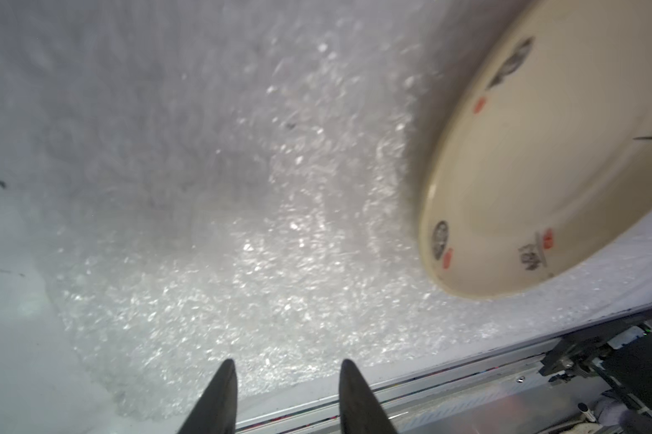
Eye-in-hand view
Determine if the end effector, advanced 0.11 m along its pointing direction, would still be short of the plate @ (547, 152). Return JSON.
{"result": false}
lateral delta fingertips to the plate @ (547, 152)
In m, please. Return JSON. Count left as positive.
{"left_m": -0.124}
